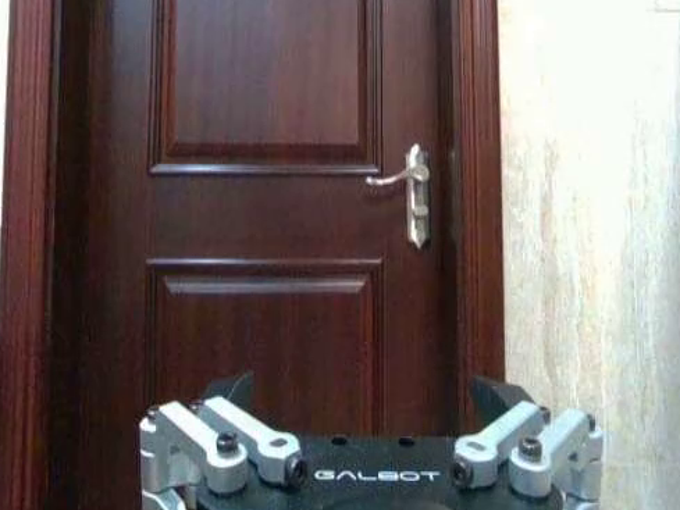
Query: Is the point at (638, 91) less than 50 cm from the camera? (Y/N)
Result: N
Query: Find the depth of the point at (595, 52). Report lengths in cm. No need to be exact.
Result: Maybe 78 cm.
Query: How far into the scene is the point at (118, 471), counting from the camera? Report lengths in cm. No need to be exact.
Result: It's 81 cm away.
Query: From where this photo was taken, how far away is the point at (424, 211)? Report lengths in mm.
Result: I'd estimate 836 mm.
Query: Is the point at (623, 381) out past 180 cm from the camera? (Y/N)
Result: N
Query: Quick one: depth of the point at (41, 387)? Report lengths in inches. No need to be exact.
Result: I'd estimate 28 in.
